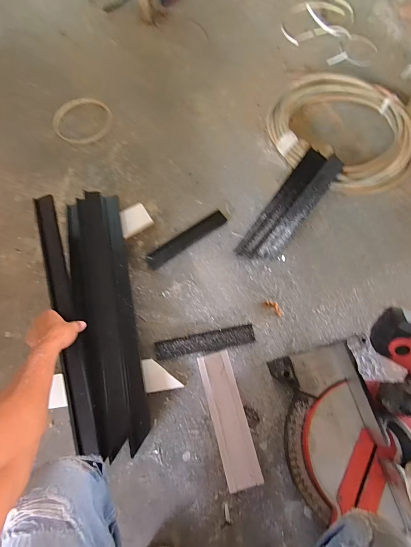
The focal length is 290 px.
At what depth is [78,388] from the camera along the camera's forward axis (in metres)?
0.61

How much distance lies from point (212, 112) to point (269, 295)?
0.67m

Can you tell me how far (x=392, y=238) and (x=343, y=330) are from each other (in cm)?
31.3

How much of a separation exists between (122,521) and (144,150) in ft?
3.26

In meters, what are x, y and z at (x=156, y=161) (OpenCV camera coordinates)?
(-0.156, -0.361, 0.938)

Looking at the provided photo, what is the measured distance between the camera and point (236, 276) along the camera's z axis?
2.552ft

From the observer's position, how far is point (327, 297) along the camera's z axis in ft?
2.43

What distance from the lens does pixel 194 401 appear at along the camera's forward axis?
66.5 centimetres

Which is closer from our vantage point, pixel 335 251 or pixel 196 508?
pixel 196 508

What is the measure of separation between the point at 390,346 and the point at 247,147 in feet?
2.38

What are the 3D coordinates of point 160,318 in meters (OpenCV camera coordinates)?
(-0.117, 0.119, 0.744)

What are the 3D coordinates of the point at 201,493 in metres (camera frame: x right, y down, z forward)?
(-0.008, 0.471, 0.592)

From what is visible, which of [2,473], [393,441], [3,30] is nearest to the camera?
[2,473]

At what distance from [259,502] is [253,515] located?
26 mm

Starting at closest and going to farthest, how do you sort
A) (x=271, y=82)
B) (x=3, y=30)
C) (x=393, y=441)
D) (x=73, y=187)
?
(x=393, y=441)
(x=73, y=187)
(x=271, y=82)
(x=3, y=30)

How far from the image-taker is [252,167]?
0.91 metres

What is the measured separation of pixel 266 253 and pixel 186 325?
11.29 inches

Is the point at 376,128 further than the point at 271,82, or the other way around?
the point at 271,82

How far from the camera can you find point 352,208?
0.83 meters

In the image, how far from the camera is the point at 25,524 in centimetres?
33.7

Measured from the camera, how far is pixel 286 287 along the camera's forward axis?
2.487 ft

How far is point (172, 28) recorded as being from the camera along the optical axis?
3.764ft
